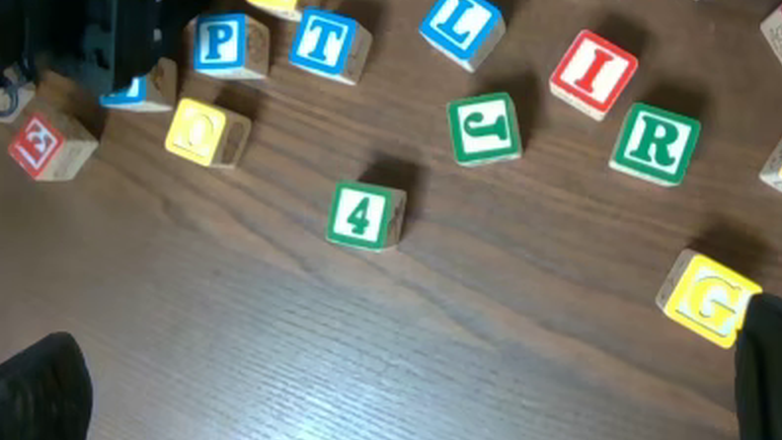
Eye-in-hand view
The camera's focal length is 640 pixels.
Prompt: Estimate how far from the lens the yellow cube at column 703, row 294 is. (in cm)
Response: The yellow cube at column 703, row 294 sits about 27.0 cm away.

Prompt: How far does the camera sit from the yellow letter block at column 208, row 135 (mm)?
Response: Somewhere near 340 mm.

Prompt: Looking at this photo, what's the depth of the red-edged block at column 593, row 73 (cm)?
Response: Estimated at 29.2 cm.

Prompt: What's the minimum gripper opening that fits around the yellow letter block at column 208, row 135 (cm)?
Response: Roughly 4.0 cm.

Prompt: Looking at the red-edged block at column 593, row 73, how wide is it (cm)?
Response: Roughly 2.9 cm.

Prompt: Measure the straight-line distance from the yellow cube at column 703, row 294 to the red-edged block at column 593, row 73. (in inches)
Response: My estimate is 4.2 in.

